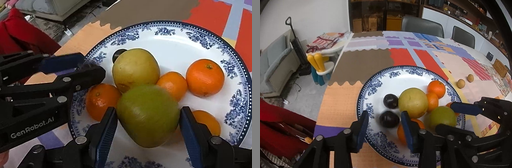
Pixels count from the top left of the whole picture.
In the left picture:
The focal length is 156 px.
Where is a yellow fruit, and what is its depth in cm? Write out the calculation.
Location: (135, 70)
Edge pixels: (112, 74), (157, 63)
Size in pixels = √((157 − 112)² + (74 − 63)²) = 46 px
Physical size ≈ 4.6 cm
Distance = focal length × physical size / size in pixels = 156 × 4.6 / 46 = 15.6 cm
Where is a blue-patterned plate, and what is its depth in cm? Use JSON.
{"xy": [241, 76], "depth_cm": 15.7}
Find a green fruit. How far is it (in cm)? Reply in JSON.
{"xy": [148, 115], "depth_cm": 9.0}
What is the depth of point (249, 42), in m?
0.206
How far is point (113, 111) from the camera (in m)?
0.106
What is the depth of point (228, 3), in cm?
28.3
